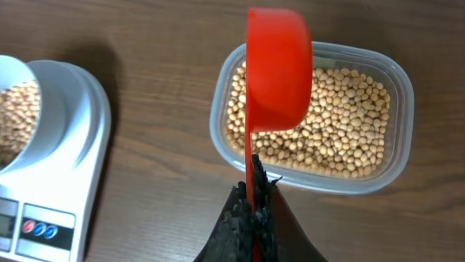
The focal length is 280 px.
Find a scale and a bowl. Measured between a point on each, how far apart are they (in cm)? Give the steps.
Scale: at (33, 202), depth: about 30.4 cm
Bowl: at (0, 71), depth: about 28.6 cm
Difference in the image plane: about 14.1 cm
Depth difference = 30.4 - 28.6 = 1.8 cm
Total distance = sqrt(difference in the image plane^2 + depth difference^2) = sqrt(14.1^2 + 1.8^2) = 14.2 cm
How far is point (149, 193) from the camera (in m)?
0.31
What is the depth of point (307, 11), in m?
0.32
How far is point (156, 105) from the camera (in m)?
0.33
